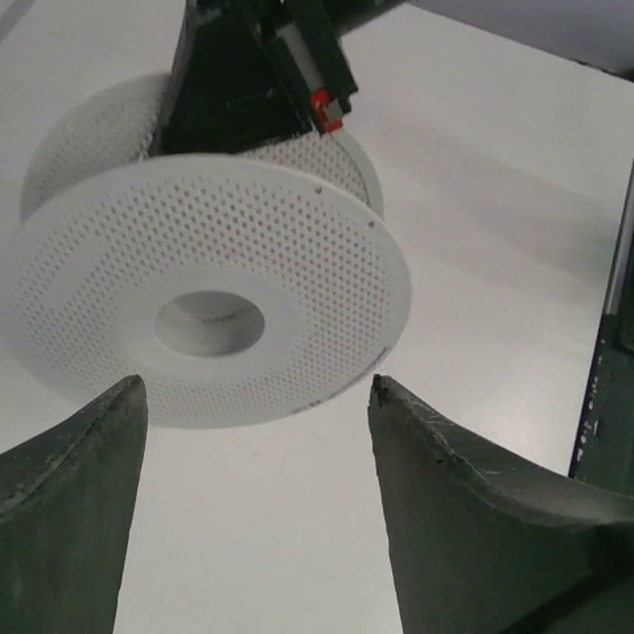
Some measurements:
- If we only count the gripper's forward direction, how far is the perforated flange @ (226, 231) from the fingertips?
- 9.0 cm
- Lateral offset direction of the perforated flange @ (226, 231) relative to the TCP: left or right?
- left
